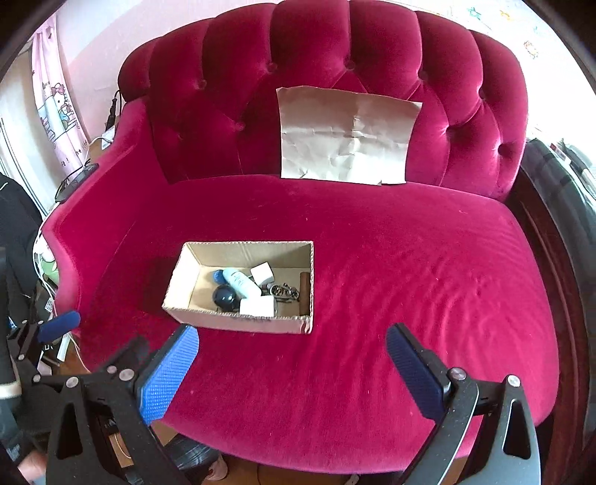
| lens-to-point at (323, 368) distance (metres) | 0.296 |
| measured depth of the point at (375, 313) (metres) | 0.334 |
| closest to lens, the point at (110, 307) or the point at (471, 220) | point at (110, 307) |
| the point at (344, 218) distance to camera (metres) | 0.445 |
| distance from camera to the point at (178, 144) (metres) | 0.538 |
